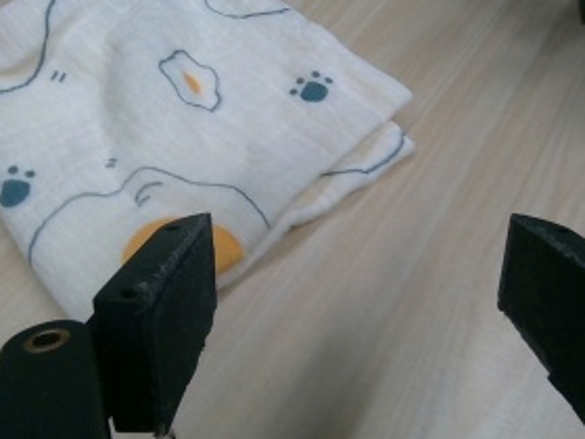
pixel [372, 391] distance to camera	142 mm
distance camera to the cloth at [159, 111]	170 mm
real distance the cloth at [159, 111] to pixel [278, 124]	45 mm
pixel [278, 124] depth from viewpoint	182 mm
